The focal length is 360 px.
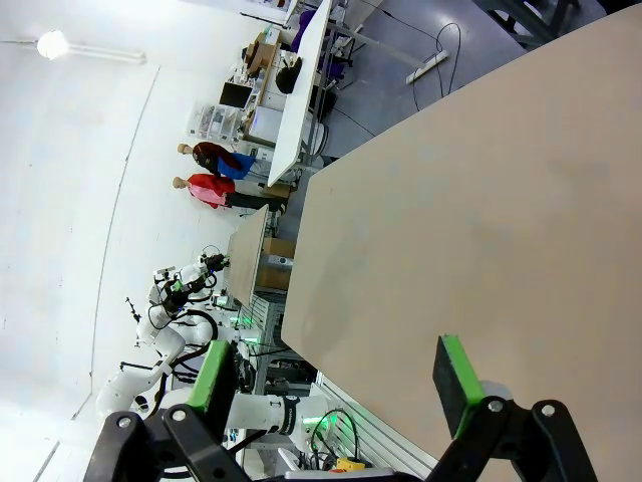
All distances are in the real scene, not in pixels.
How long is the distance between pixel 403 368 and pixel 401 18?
3.20 meters

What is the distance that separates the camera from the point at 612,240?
291mm

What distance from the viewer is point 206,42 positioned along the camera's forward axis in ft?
13.72

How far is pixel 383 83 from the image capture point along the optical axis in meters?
2.91

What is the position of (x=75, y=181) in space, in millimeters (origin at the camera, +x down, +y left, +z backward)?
(-916, 3407, -4168)

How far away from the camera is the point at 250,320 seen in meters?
2.44

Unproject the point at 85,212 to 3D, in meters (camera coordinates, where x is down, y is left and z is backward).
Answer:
(-0.486, 3.261, -4.270)

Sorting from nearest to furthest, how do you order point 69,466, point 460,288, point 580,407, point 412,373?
point 580,407 → point 460,288 → point 412,373 → point 69,466

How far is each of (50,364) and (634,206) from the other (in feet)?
19.70

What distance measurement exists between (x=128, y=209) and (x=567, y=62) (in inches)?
201.59

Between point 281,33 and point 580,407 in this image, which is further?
point 281,33

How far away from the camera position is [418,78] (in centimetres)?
236.4

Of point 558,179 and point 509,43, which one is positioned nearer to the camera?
point 558,179

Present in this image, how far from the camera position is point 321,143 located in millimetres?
4139

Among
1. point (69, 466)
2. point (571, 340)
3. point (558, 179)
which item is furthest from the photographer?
point (69, 466)

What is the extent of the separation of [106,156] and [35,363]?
322.5 centimetres

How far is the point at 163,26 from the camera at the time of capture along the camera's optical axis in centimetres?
388.3

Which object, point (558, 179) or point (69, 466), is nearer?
point (558, 179)

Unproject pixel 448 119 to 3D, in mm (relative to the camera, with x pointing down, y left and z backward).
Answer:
(-227, -224, -596)

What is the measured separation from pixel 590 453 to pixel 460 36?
2.39 metres

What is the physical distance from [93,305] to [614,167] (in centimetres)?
548.2

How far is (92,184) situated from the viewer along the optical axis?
4280mm

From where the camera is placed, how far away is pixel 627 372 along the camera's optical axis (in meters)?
0.24
